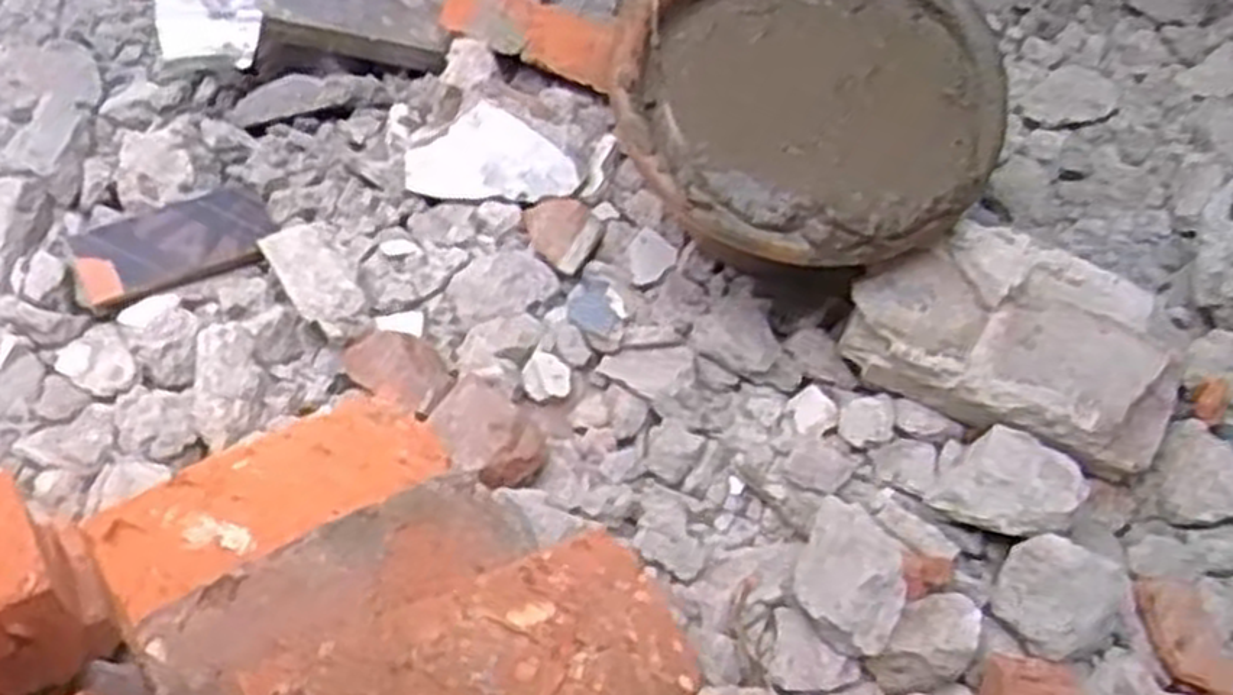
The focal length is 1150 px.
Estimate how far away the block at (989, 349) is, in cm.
75.1
